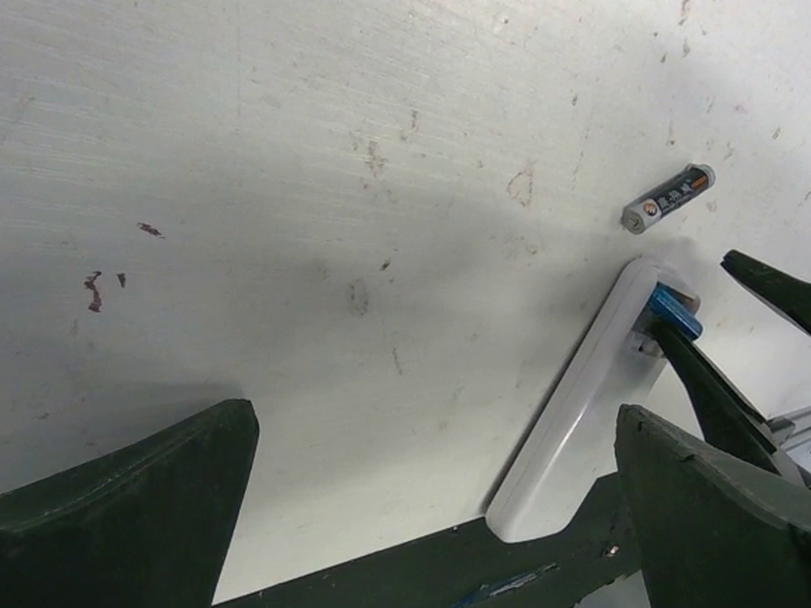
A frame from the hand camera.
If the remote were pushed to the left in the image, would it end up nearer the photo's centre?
Yes
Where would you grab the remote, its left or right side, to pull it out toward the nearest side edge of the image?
Right
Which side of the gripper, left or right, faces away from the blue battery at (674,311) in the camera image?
Left
